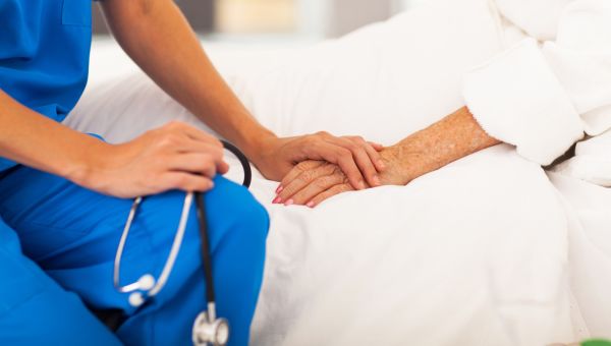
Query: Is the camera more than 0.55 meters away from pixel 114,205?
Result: yes
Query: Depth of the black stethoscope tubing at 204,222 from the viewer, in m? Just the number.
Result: 1.269
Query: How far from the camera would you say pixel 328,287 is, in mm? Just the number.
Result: 1471
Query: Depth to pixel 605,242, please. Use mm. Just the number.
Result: 1500
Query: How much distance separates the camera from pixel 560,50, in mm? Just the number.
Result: 1661
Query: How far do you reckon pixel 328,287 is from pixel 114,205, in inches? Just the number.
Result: 12.2
